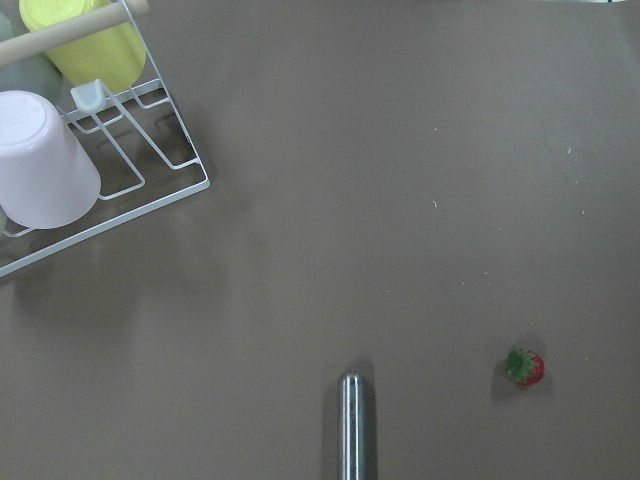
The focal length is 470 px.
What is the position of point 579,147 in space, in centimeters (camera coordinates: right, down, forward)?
(28.3, -10.4, 50.8)

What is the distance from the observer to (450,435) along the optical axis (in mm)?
412

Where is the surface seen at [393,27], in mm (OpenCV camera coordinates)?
(85, -252, 544)

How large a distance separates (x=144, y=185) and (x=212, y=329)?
0.535 ft

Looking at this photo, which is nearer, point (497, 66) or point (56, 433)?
point (56, 433)

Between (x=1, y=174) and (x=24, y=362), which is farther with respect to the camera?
(x=24, y=362)

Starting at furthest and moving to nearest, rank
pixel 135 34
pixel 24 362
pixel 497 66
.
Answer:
1. pixel 497 66
2. pixel 24 362
3. pixel 135 34

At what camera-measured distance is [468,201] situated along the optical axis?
481 mm

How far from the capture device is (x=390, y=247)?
46.2 centimetres

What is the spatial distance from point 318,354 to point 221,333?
0.09 m

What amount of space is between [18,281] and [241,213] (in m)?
0.22

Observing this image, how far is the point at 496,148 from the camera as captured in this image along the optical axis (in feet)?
1.65

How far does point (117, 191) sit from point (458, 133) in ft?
1.19

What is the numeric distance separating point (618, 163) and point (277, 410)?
1.448 feet

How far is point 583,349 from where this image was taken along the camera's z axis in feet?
1.45

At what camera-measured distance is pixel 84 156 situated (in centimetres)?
36.2

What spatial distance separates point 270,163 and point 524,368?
1.018ft

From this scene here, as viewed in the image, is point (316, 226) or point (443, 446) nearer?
point (443, 446)

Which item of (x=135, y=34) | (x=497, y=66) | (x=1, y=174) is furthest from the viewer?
(x=497, y=66)

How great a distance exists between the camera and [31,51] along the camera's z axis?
0.31m

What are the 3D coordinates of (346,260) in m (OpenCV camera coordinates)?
(0.025, 0.017, 0.456)

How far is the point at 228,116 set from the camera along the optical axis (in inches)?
19.60

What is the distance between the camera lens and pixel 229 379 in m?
0.42
